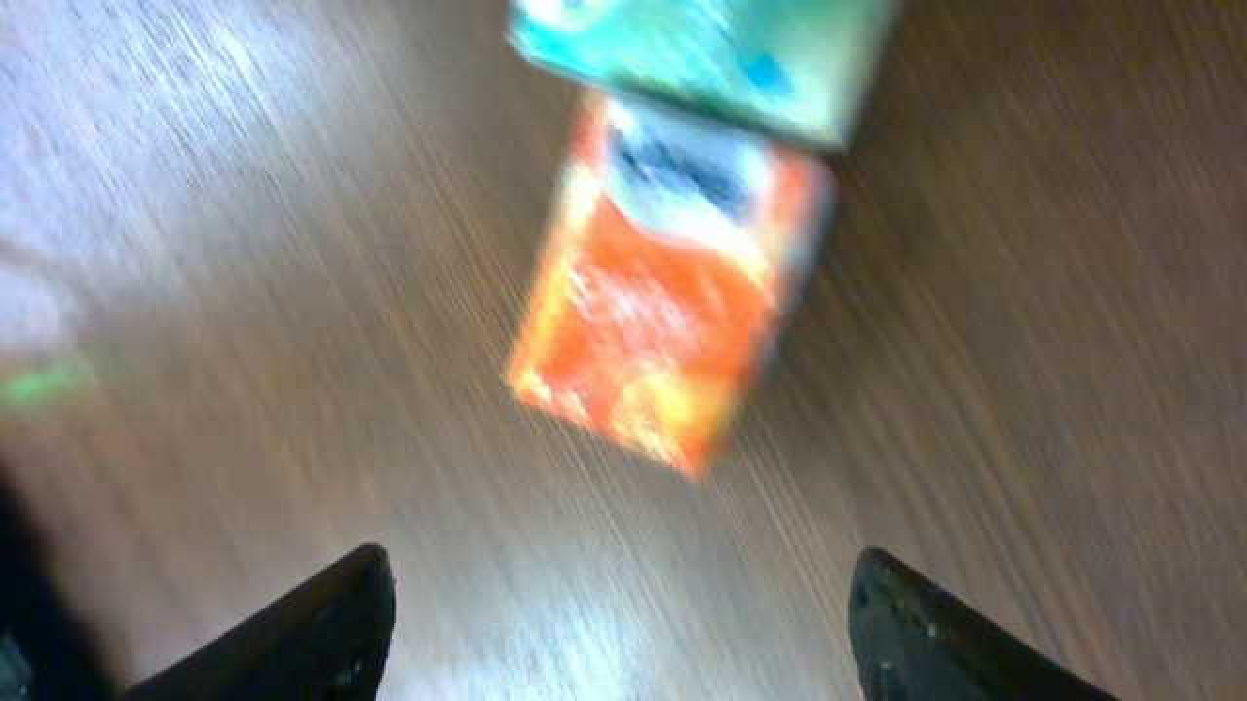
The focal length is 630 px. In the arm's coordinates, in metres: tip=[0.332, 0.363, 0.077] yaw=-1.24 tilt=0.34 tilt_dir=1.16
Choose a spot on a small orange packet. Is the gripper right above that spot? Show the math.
Small orange packet: pixel (690, 217)
Where the gripper would land: (679, 452)
Gap right in the image ≈ 0.001 m
Gap up in the image ≈ 0.053 m
Image right, in the arm's axes = (cos(yaw), sin(yaw)) = (cos(-1.24), sin(-1.24)) = (0.325, -0.946)
Image up, in the arm's axes = (-sin(yaw), cos(yaw)) = (0.946, 0.325)
Move = gap right · image right + gap up · image up = 0.001 · (0.325, -0.946) + 0.053 · (0.946, 0.325) = (0.050, 0.016) m
Target = tip + move = (0.332, 0.363) + (0.050, 0.016) = (0.382, 0.379) m
Distance to move = √(0.050² + 0.016²) = 0.052 m
Lined up (within 0.02 m)? 0.052 ≥ 0.02, so no
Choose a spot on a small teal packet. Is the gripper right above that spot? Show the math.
Small teal packet: pixel (760, 61)
Where the gripper would land: (679, 452)
Gap right in the image ≈ 0.014 m
Gap up in the image ≈ 0.084 m
Image right, in the arm's axes = (cos(yaw), sin(yaw)) = (cos(-1.24), sin(-1.24)) = (0.325, -0.946)
Image up, in the arm's axes = (-sin(yaw), cos(yaw)) = (0.946, 0.325)
Move = gap right · image right + gap up · image up = 0.014 · (0.325, -0.946) + 0.084 · (0.946, 0.325) = (0.084, 0.014) m
Target = tip + move = (0.332, 0.363) + (0.084, 0.014) = (0.416, 0.377) m
Distance to move = √(0.084² + 0.014²) = 0.085 m
Lined up (within 0.02 m)? 0.085 ≥ 0.02, so no
